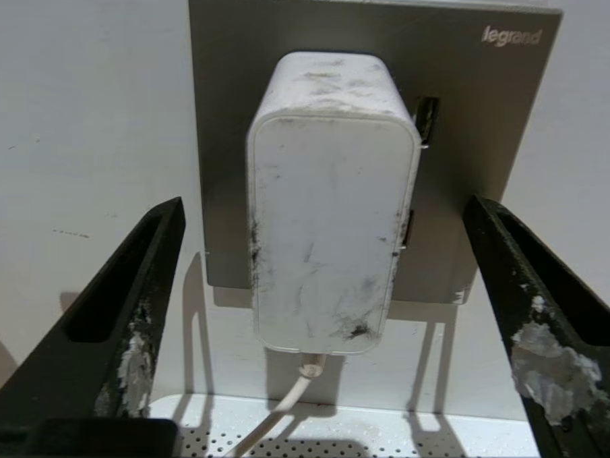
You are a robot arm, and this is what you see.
Prompt: What's the distance to the wall socket near (482, 117) from the camera position? Use cm. Answer in JSON.
Response: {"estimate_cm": 12.1}

Prompt: Tell me the distance from the viewpoint to the surface at (229, 434). Use cm. Answer in JSON.
Response: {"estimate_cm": 19.3}

Prompt: Checking: how far is the surface at (215, 392) from my camera right now? Use cm. Answer in JSON.
Response: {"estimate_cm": 20.0}

Prompt: I want to know how far the surface at (30, 322) is from the camera. Use cm. Answer in JSON.
Response: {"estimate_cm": 17.3}

